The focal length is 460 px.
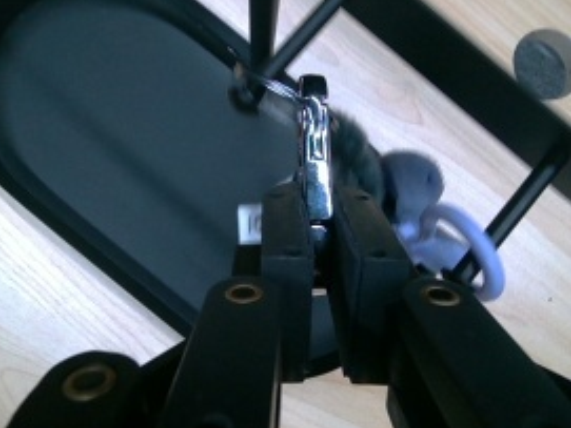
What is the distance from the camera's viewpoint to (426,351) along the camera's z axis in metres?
0.064

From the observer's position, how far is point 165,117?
0.289 metres

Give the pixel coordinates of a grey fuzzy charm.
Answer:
(411, 178)

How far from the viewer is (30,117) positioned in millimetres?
283

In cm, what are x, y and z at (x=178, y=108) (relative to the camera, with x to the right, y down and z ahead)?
(-6.9, -6.7, 29.0)

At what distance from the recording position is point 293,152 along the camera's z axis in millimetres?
294

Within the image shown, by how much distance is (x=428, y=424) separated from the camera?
6.6 cm

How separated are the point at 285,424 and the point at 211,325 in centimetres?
24.7

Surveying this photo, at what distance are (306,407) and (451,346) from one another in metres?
0.248

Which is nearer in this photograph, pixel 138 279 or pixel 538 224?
pixel 138 279

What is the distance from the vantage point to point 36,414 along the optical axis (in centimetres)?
5.1

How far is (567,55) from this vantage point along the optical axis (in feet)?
1.038

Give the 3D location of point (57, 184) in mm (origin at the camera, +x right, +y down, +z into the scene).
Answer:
(-142, -18, 282)

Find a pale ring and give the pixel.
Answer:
[477,256]

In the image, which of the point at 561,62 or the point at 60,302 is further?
the point at 561,62

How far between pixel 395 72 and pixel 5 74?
9.89 inches

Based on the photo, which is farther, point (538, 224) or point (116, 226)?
point (538, 224)

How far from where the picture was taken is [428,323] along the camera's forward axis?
6.6 cm

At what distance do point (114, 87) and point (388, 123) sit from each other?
0.179 m

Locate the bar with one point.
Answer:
(464, 70)
